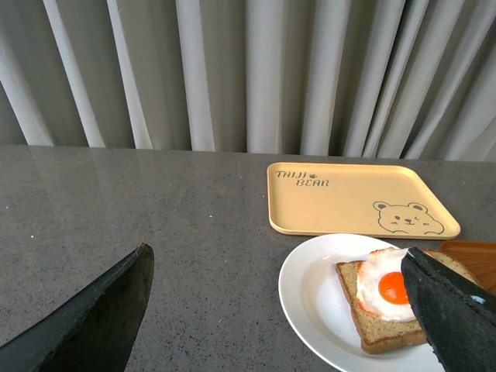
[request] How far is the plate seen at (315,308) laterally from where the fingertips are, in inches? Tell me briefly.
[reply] 2.9 inches to the right, roughly.
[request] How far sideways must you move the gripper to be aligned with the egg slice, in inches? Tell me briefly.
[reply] It comes to 5.3 inches to the right.
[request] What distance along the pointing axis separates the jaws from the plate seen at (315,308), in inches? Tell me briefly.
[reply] Around 6.8 inches forward.
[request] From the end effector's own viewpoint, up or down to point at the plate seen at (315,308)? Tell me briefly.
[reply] Go down to aim at the plate seen at (315,308).
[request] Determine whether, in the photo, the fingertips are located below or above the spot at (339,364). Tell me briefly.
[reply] In the photo, the fingertips are above the spot at (339,364).
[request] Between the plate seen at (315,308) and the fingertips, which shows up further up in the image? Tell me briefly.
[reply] In the image, the fingertips appear further up.
